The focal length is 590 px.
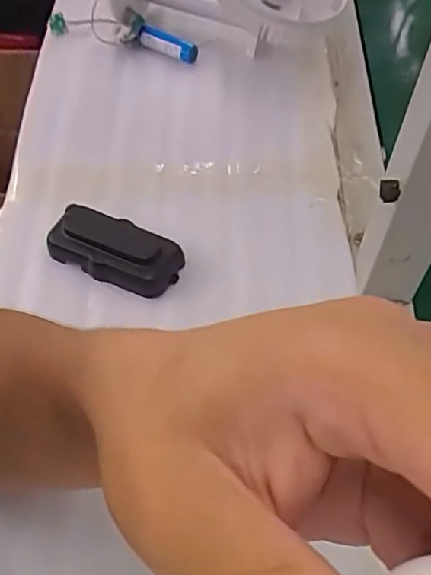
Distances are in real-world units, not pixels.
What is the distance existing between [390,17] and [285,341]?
0.814m

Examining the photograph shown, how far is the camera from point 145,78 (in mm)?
683

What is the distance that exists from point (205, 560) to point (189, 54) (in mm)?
635

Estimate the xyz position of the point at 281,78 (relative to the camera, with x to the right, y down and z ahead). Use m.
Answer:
(0.067, -0.211, 0.640)

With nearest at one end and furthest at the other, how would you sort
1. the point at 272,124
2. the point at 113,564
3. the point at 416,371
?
1. the point at 416,371
2. the point at 113,564
3. the point at 272,124

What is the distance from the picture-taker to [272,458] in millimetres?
108

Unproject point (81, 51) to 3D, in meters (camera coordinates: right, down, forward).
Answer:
(-0.151, -0.260, 0.697)

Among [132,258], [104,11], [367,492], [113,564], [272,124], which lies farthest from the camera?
[104,11]

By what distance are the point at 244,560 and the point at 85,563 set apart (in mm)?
277

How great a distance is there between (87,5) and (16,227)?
0.311 meters

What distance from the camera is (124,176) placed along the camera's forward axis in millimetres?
565

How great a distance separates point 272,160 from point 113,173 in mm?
156

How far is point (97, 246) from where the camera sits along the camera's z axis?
0.465 metres

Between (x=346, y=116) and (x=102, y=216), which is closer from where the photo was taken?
(x=102, y=216)

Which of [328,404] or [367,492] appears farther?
[367,492]

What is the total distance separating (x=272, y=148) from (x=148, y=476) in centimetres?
52.9

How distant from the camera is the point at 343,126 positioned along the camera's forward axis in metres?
0.656

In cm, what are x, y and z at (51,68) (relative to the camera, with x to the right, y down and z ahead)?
(-18.1, -23.7, 68.0)

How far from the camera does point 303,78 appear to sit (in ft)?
2.067

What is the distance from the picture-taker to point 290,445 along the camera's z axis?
0.346 feet

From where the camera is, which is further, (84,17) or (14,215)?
(84,17)

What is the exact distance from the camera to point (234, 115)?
0.640m

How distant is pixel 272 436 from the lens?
0.347 feet
